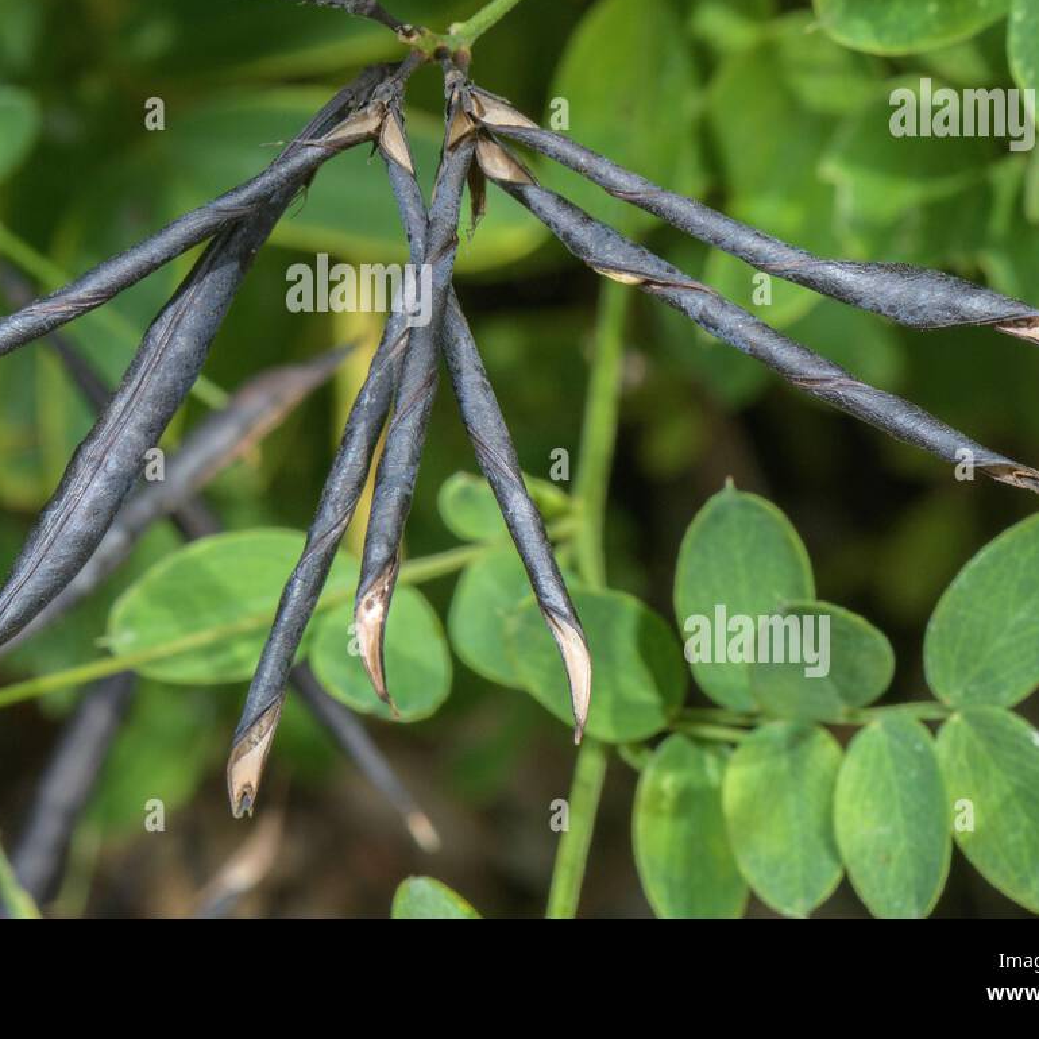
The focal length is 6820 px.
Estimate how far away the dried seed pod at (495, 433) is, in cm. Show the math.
Opposite edges: (491, 144), (578, 733)
Real size ≈ 4.4 cm
Size in pixels = √((578 - 491)² + (733 - 144)²) = 595 px
Distance = focal length · real size / size in pixels = 6820 · 4.4 / 595 = 50.4 cm
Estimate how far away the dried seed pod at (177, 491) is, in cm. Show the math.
Opposite edges: (5, 650), (348, 345)
Real size ≈ 3.9 cm
Size in pixels = √((348 - 5)² + (650 - 345)²) = 459 px
Distance = focal length · real size / size in pixels = 6820 · 3.9 / 459 = 57.9 cm
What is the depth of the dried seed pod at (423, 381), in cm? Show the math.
Opposite edges: (459, 81), (366, 672)
Real size ≈ 4.4 cm
Size in pixels = √((459 - 366)² + (672 - 81)²) = 598 px
Distance = focal length · real size / size in pixels = 6820 · 4.4 / 598 = 50.2 cm
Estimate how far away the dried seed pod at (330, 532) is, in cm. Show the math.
Opposite edges: (406, 312), (232, 804)
Real size ≈ 3.9 cm
Size in pixels = √((406 - 232)² + (804 - 312)²) = 522 px
Distance = focal length · real size / size in pixels = 6820 · 3.9 / 522 = 51.0 cm
